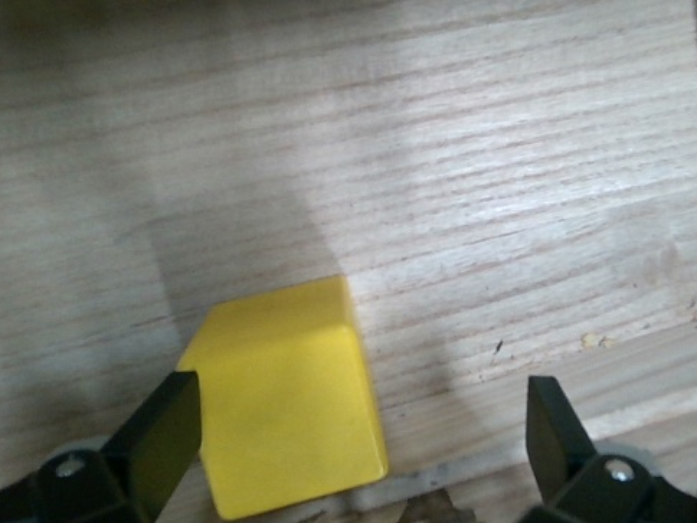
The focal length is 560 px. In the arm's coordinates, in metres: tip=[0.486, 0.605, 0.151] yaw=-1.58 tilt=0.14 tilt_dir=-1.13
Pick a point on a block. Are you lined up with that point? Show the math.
Block: at (278, 360)
Going straight down, the gripper lands at: (368, 389)
Error right in the image ≈ -0.024 m
Error up in the image ≈ 0.015 m
Image right, in the arm's axes = (cos(yaw), sin(yaw)) = (cos(-1.58), sin(-1.58)) = (-0.009, -1.000)
Image up, in the arm's axes = (-sin(yaw), cos(yaw)) = (1.000, -0.009)
Move = error right · image right + error up · image up = -0.024 · (-0.009, -1.000) + 0.015 · (1.000, -0.009) = (0.015, 0.024) m
Target = tip + move = (0.486, 0.605) + (0.015, 0.024) = (0.501, 0.629) m
Distance to move = √(0.015² + 0.024²) = 0.028 m
Lined up (within 0.02 m)? 0.028 ≥ 0.02, so no
